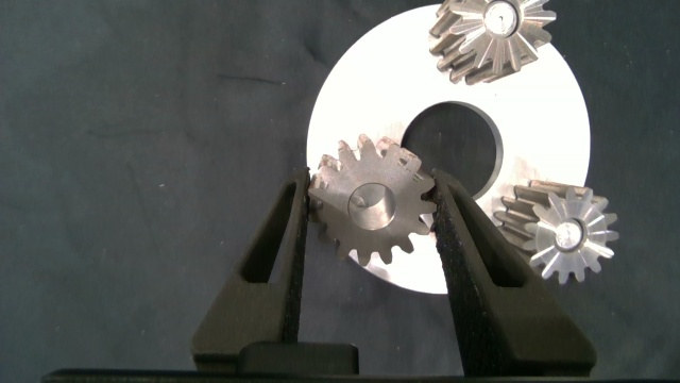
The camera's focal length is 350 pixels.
estimated depth of the spot at pixel (302, 38): 16.5 centimeters
white round disc position in the image: (361, 85)
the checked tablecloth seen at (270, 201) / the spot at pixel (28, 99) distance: checked tablecloth not found
